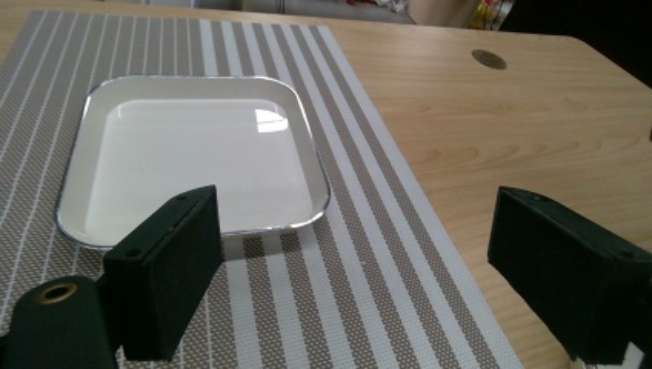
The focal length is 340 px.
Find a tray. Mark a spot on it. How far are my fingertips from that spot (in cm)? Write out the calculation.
Where the fingertips would meet: at (354, 206), depth ~ 11.4 cm
Tray: at (192, 154), depth ~ 23.7 cm
Forward = object depth - fingertip depth = 23.7 - 11.4 = 12.3 cm
Right of the fingertips ~ -10.4 cm
Down from the fingertips ~ -2.9 cm
Total distance = sqrt(forward**2 + right**2 + down**2) = sqrt(12.3**2 + (-10.4)**2 + (-2.9)**2) = 16.4 cm
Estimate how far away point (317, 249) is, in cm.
20.8
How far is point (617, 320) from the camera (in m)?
0.063
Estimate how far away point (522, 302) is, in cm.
21.2
